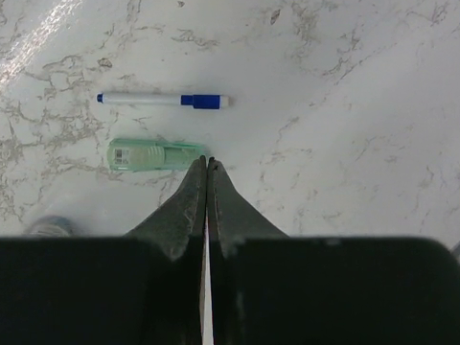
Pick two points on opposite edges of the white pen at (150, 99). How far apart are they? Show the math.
Real size ≈ 11.3 cm
Edges: (97, 98), (229, 102)
Size in pixels = sqrt((229 - 97)^2 + (102 - 98)^2) = 132 px
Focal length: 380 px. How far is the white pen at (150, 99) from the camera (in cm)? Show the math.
Depth = focal length * real size / size in pixels = 380 * 11.3 / 132 = 32.5 cm
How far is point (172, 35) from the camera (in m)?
0.320
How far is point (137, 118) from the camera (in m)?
0.329
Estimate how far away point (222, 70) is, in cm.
32.6
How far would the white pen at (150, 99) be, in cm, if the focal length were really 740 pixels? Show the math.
Depth = focal length * real size / size in pixels = 740 * 11.3 / 132 = 63.3 cm
